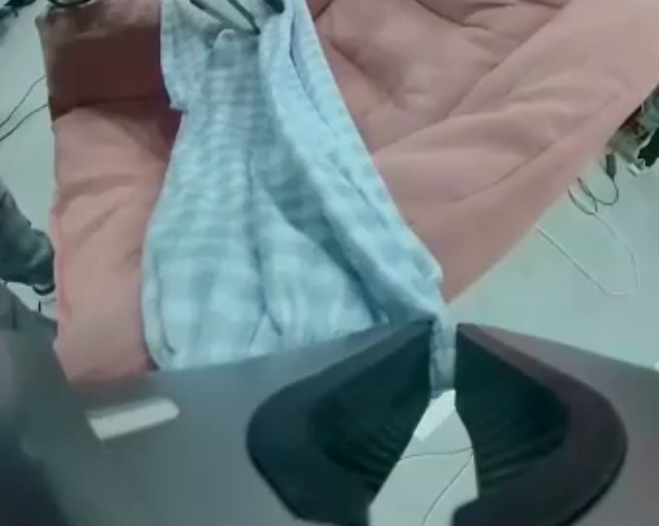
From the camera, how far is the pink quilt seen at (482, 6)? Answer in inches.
~9 inches
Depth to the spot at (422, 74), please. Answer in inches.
~12 inches
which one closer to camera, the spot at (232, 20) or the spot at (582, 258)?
The spot at (232, 20)
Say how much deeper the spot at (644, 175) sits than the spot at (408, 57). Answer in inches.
~30 inches
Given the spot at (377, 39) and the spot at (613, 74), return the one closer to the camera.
The spot at (613, 74)
